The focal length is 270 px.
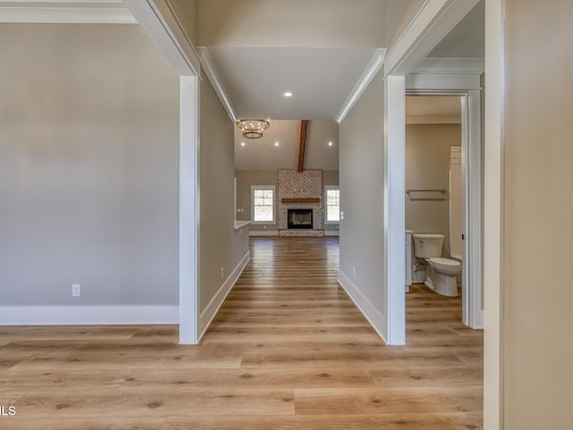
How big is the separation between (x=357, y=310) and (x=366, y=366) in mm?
1091

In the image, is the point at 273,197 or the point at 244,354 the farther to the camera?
the point at 273,197

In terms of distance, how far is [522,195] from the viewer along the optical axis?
0.99m

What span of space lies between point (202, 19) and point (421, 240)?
3634mm

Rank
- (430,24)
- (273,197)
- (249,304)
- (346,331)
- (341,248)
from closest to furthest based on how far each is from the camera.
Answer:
(430,24) < (346,331) < (249,304) < (341,248) < (273,197)

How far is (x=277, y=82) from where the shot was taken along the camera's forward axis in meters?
2.87

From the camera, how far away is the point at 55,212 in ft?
8.67

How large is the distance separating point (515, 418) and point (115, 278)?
9.93 ft

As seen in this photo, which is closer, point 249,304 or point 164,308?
point 164,308

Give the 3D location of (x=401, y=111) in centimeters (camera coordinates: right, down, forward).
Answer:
(94, -85, 223)

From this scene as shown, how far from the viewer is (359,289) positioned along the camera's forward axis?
3120 millimetres

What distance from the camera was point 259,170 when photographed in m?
11.3

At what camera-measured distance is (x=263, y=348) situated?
2182mm

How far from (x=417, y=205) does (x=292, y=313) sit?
2618 mm

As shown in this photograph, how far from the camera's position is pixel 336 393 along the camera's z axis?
64.9 inches

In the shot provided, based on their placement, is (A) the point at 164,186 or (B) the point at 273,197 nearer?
(A) the point at 164,186

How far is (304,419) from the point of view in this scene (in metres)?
1.45

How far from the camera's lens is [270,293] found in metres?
3.66

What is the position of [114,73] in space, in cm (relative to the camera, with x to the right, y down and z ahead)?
(-168, -138, 264)

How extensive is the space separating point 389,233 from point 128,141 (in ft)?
8.47

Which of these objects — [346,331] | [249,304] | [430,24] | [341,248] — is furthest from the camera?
[341,248]

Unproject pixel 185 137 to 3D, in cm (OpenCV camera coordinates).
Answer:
(-83, -64, 223)

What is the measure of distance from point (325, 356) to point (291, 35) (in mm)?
2580
